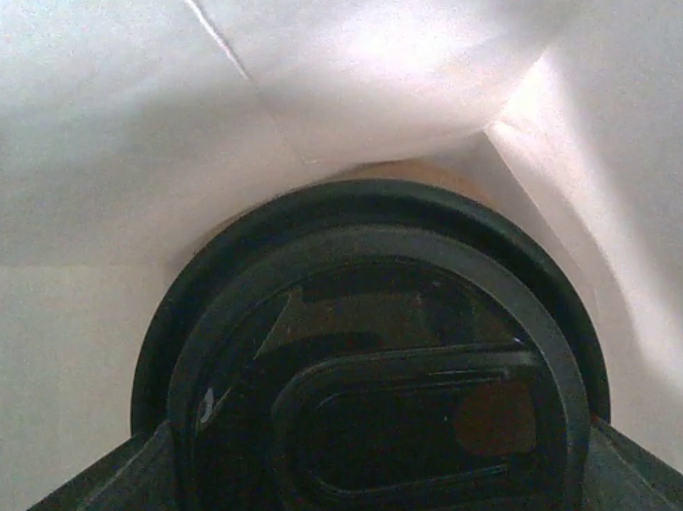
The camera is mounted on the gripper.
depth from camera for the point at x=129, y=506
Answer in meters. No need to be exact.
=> ~0.08 m
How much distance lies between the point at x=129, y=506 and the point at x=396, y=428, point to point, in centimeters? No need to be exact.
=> ~5 cm
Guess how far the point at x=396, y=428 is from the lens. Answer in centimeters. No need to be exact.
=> ~10 cm
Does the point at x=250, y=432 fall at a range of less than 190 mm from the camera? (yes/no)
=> Yes
